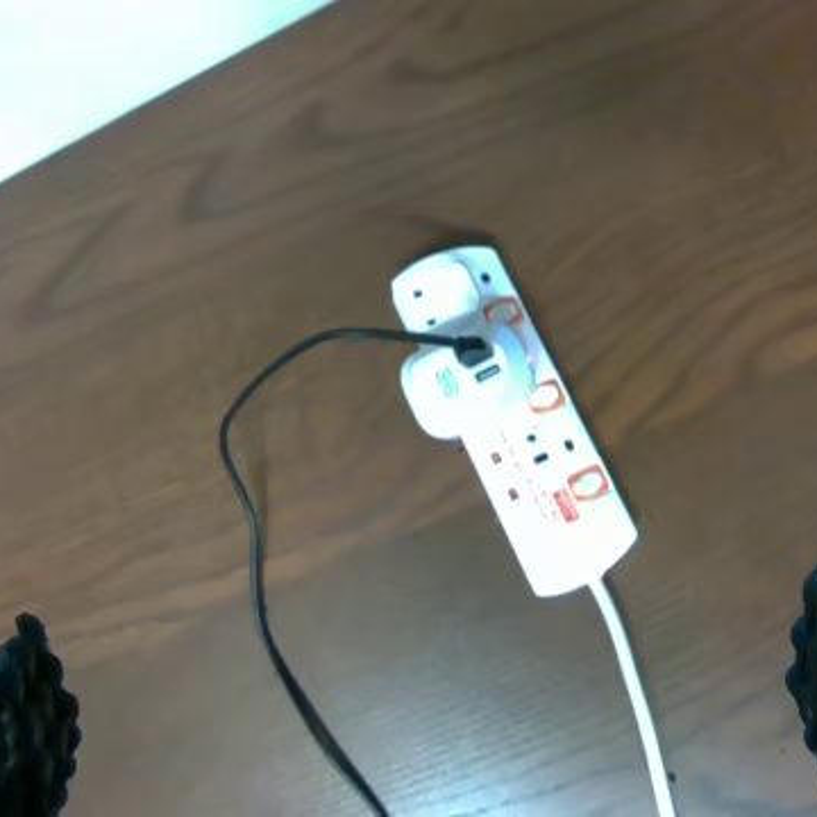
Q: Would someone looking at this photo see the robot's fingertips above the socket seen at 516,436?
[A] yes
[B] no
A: B
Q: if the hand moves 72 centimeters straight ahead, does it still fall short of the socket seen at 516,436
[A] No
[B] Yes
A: A
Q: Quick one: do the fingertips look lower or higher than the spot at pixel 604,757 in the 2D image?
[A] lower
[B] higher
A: B
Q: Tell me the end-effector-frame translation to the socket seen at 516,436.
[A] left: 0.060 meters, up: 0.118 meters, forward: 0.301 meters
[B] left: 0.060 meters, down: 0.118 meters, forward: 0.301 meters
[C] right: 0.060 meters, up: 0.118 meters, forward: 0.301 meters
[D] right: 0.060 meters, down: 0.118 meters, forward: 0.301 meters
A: D
